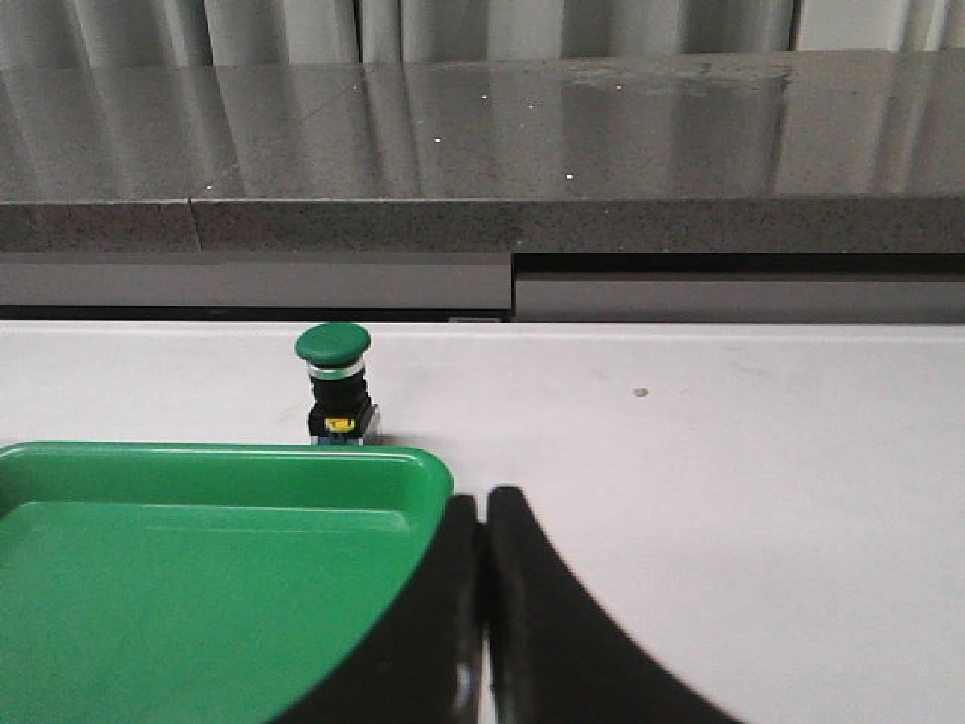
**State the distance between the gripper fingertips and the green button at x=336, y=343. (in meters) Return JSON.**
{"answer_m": 0.273}

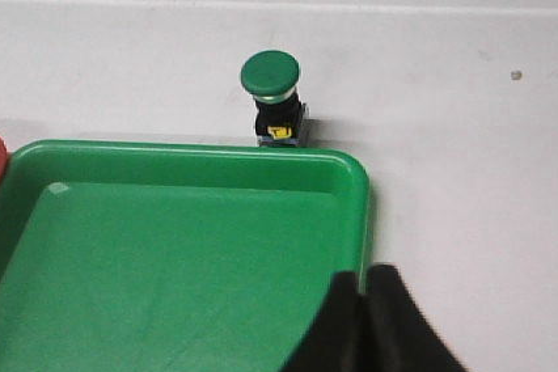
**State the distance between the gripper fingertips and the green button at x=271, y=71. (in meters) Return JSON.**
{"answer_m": 0.307}

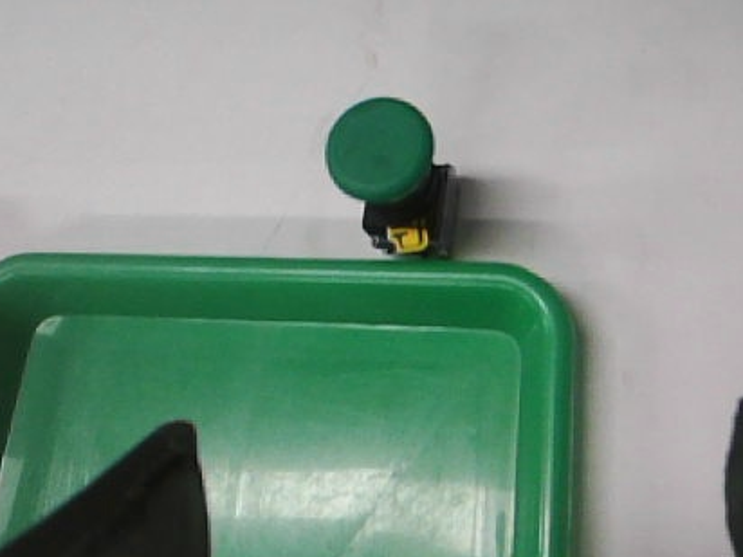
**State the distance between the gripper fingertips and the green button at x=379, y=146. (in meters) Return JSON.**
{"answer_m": 0.200}

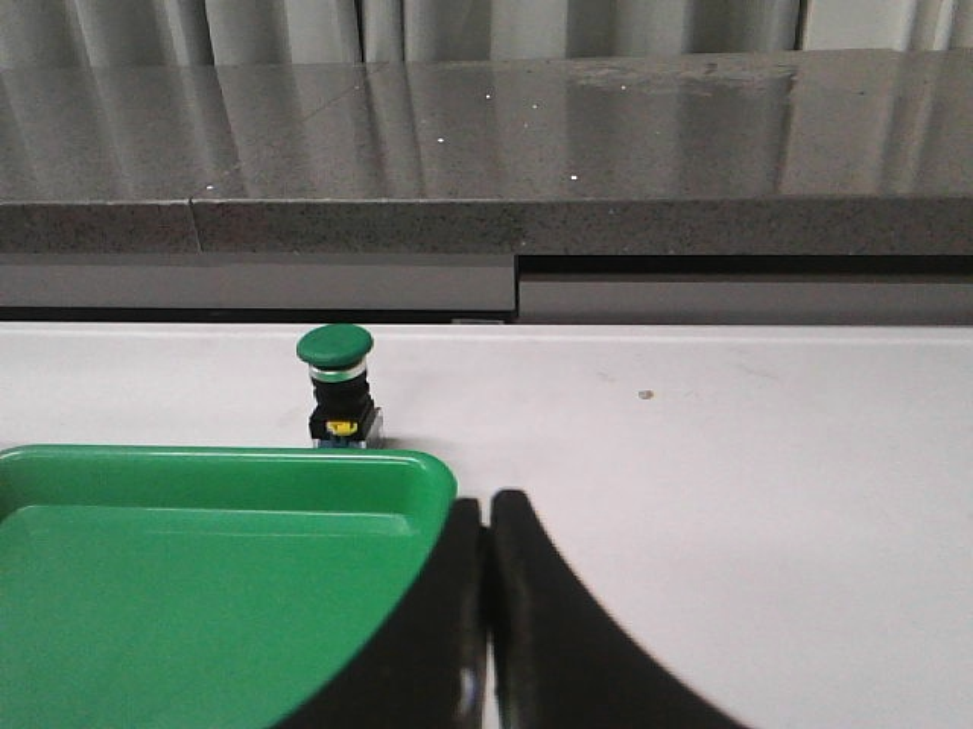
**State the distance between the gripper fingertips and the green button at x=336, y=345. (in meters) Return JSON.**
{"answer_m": 0.273}

